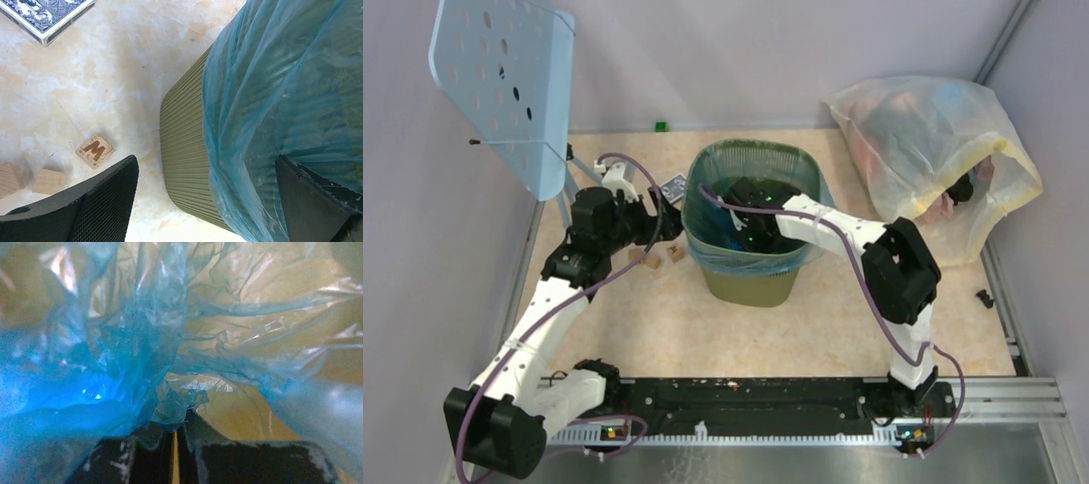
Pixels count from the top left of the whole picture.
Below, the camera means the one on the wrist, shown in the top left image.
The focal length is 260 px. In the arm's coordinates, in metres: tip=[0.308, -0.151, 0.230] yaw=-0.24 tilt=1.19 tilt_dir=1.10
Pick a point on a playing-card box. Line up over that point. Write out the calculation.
Playing-card box: at (42, 8)
Where the gripper would land: (125, 181)
Error right in the picture ≈ -0.117 m
Error up in the picture ≈ 0.192 m
Picture right, in the arm's axes = (cos(yaw), sin(yaw)) = (cos(-0.24), sin(-0.24)) = (0.971, -0.238)
Picture up, in the arm's axes = (-sin(yaw), cos(yaw)) = (0.238, 0.971)
Move = error right × picture right + error up × picture up = -0.117 × (0.971, -0.238) + 0.192 × (0.238, 0.971) = (-0.068, 0.214) m
Goal = tip + move = (0.308, -0.151) + (-0.068, 0.214) = (0.240, 0.063) m
Length of the move = √((-0.068)² + 0.214²) = 0.225 m
Lined up already (within 0.02 m)? 0.225 ≥ 0.02, so no
